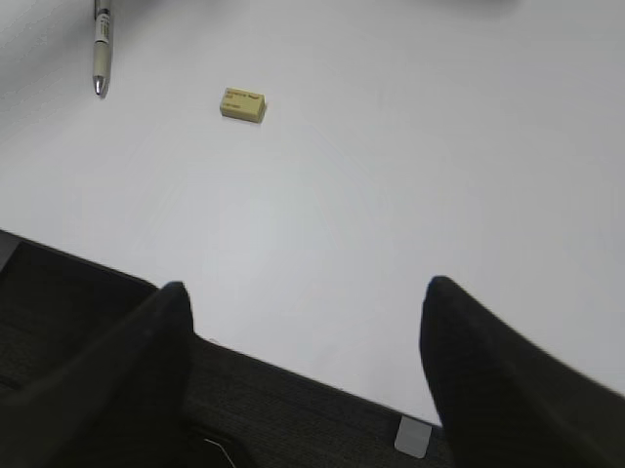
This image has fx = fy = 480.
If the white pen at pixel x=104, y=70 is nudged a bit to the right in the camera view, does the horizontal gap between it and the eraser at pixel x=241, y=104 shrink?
Yes.
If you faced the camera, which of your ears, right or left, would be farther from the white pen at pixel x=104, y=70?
Left.
